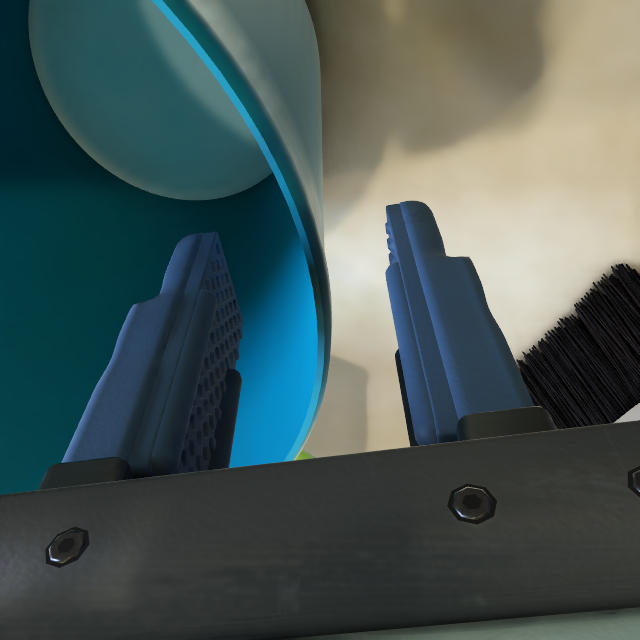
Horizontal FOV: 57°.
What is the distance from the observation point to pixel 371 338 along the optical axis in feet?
1.644

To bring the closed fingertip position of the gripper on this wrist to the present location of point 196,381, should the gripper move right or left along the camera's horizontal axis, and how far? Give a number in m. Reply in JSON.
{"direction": "left", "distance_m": 0.019}

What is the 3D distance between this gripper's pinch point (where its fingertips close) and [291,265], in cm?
13.0

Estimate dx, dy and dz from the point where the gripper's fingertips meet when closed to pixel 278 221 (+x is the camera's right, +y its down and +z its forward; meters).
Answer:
(-0.022, -0.044, 0.194)

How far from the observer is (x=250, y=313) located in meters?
0.299

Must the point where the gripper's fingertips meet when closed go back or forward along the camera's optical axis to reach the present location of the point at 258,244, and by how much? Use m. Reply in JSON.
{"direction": "forward", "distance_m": 0.198}

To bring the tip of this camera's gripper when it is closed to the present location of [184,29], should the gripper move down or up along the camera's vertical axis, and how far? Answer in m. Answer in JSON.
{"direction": "up", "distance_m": 0.042}

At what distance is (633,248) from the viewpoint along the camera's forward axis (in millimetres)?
429

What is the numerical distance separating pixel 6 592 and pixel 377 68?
368mm

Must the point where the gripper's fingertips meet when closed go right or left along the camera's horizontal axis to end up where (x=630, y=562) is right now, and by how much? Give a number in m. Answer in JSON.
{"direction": "right", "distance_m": 0.030}

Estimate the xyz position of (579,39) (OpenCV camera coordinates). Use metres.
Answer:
(0.154, -0.166, 0.351)

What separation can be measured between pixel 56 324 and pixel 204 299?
0.781ft

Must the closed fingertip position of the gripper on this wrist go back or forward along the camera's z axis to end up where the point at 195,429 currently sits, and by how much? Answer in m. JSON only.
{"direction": "back", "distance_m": 0.045}

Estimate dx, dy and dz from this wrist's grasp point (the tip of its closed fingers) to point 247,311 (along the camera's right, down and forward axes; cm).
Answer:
(-3.4, 1.0, 15.0)

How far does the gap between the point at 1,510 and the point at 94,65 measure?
1.242 ft

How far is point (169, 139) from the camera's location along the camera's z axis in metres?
0.407

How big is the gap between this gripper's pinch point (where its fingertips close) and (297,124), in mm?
45

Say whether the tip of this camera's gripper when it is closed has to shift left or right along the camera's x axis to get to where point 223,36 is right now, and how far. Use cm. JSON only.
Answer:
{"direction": "left", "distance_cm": 1.9}

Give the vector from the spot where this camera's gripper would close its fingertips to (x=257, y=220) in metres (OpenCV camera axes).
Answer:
(-0.037, -0.049, 0.224)

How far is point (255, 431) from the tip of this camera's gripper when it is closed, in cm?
9.4
